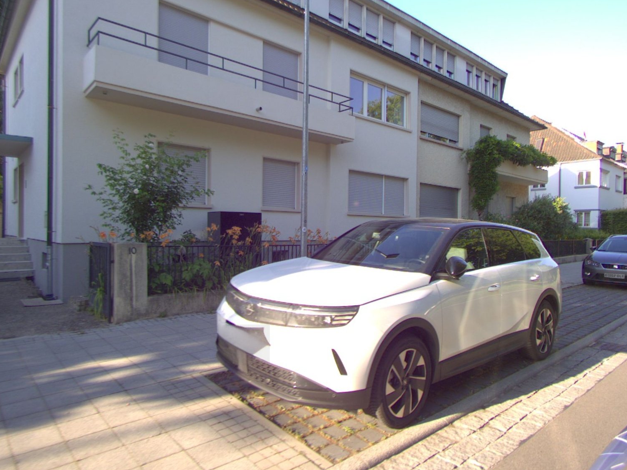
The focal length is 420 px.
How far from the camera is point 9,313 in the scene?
20.8ft

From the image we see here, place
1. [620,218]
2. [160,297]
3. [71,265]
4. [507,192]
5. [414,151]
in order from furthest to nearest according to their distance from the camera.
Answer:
[620,218], [507,192], [414,151], [71,265], [160,297]

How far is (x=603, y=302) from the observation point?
356 inches

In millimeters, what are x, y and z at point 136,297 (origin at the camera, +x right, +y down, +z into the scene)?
(-2663, 906, 6138)

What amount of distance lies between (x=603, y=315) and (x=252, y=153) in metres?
8.29

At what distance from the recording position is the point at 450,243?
391cm

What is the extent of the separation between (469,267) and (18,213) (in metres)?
13.6

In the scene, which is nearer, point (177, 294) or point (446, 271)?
point (446, 271)

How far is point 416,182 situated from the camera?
15.7 metres

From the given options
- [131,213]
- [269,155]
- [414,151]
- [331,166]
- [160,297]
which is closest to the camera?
[160,297]

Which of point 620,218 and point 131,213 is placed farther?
point 620,218

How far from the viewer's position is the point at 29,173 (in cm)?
1081

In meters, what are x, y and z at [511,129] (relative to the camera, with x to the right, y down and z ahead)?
(10.26, -5.27, 21.97)

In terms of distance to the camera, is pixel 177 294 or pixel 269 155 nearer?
pixel 177 294

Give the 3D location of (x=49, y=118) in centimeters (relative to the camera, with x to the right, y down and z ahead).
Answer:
(-530, -226, 811)

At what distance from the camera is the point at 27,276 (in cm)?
1017

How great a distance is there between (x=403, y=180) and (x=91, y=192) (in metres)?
10.7

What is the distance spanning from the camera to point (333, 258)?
4167mm

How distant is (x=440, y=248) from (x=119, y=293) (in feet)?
15.1

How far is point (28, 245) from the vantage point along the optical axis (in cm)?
1096

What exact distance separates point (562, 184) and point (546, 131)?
5.32 meters

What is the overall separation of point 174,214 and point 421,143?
37.1ft

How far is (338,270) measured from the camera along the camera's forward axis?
11.8 feet
